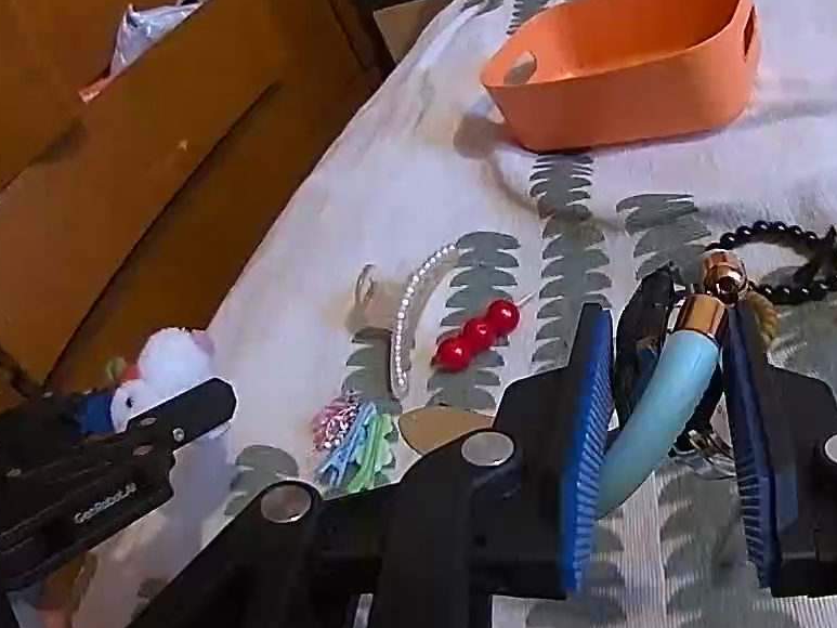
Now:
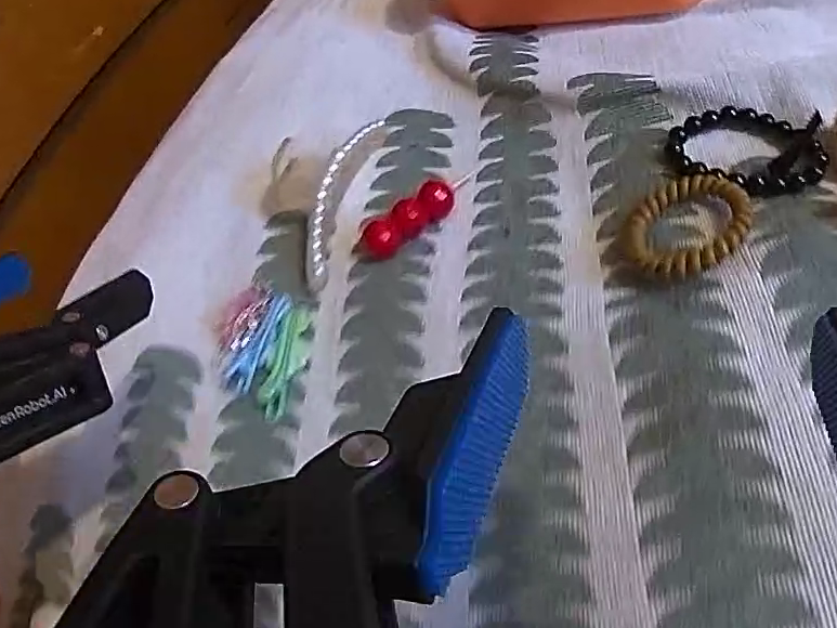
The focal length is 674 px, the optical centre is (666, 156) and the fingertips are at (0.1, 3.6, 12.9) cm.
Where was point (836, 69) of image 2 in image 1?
out of view
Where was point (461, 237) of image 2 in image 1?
[526, 350]
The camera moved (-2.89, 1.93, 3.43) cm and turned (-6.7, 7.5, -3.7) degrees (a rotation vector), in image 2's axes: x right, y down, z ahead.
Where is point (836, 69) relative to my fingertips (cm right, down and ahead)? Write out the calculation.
Match in image 1: out of view, so can't triangulate
Depth ≈ 34.1 cm
Right of the camera ≈ 8.9 cm
Down from the camera ≈ -4.5 cm
From the fingertips = (right, down, depth) - fingertips = (8.9, -4.5, 34.1) - (0.1, 3.6, 12.9) = (8.8, -8.1, 21.2) cm
Is that point where the fingertips would close? no
